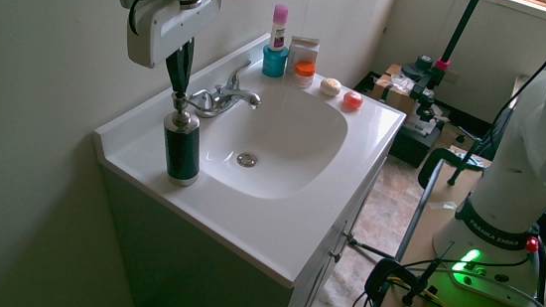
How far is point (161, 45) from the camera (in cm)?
52.1
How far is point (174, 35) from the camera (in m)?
0.542
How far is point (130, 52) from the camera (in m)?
0.511
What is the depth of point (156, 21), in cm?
49.0
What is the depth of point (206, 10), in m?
0.603
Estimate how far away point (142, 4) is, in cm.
47.6
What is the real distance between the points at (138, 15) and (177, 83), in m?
0.173
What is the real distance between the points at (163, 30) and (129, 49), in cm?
5.0
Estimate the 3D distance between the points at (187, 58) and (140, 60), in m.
0.114
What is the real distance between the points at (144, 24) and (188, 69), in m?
0.154
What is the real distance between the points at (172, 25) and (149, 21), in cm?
5.5
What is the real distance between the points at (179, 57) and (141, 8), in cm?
12.1
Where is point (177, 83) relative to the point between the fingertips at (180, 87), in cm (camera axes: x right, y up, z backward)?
-0.1, 0.4, 1.7
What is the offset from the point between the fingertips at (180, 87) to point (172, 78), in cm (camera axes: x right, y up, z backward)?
-0.8, 1.1, 2.1
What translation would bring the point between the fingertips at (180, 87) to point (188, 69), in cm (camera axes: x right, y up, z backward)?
1.8, 2.7, 2.3
